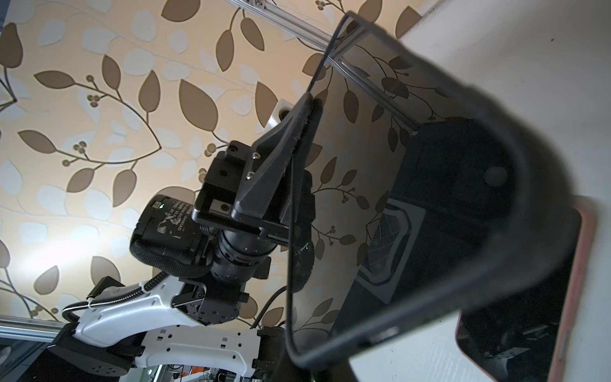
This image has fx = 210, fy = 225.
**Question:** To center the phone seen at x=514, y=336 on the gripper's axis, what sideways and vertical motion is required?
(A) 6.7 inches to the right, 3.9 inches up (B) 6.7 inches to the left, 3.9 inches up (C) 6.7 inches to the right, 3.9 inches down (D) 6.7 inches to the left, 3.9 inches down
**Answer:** (C)

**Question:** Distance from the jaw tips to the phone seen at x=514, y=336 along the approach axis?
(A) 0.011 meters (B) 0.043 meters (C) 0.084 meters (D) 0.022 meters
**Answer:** (B)

